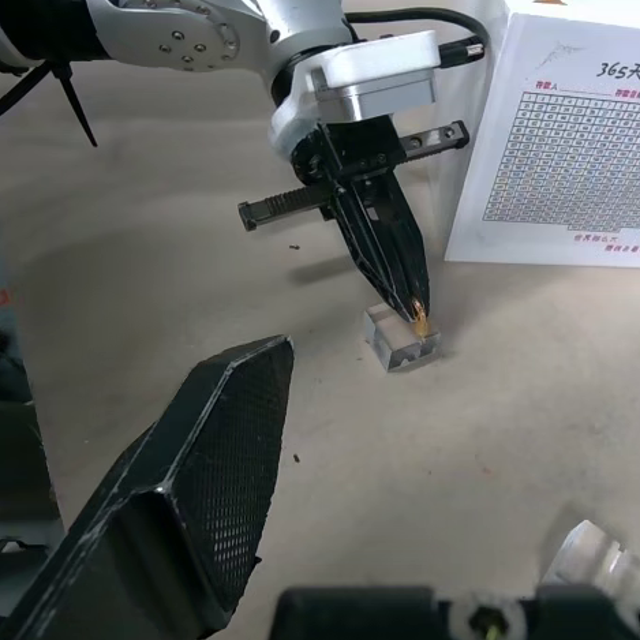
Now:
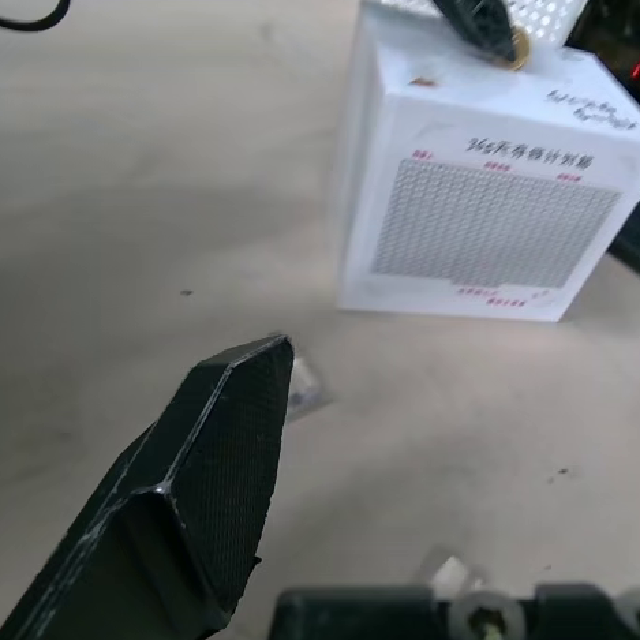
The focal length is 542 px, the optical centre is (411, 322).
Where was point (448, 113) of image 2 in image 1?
[577, 35]
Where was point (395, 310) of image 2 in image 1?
[504, 260]
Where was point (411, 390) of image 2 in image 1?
[528, 345]
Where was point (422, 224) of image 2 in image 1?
[539, 165]
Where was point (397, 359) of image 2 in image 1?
[511, 312]
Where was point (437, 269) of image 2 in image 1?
[553, 214]
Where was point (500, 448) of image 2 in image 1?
[626, 406]
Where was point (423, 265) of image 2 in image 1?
[538, 210]
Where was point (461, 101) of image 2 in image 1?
[593, 19]
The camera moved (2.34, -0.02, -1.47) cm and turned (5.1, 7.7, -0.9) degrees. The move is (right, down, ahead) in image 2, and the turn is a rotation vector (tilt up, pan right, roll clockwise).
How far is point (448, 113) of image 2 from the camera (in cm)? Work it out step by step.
In image 1: (577, 35)
Lens distortion: small
With the camera's turn undone = (577, 35) rotated by (-5.1, -7.7, 0.9) degrees = (499, 104)
Parallax in x = 499 − 448 = 51 px
Pixels from centre = 499 − 411 = 88 px
Depth = (focal length × move right − pixels from centre × move ahead) ÷ parallax = (542 × 2.34 − 88 × (-1.47)) ÷ 51 = (1268.28 − (-129.36)) ÷ 51 = 1397.64 ÷ 51 = 27.4 cm
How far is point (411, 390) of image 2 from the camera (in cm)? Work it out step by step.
In image 1: (528, 345)
Lens distortion: small
With the camera's turn undone = (528, 345) rotated by (-5.1, -7.7, 0.9) degrees = (453, 394)
Parallax in x = 453 − 411 = 42 px
Pixels from centre = 453 − 411 = 42 px
Depth = (focal length × move right − pixels from centre × move ahead) ÷ parallax = (542 × 2.34 − 42 × (-1.47)) ÷ 42 = (1268.28 − (-61.74)) ÷ 42 = 1330.02 ÷ 42 = 31.7 cm
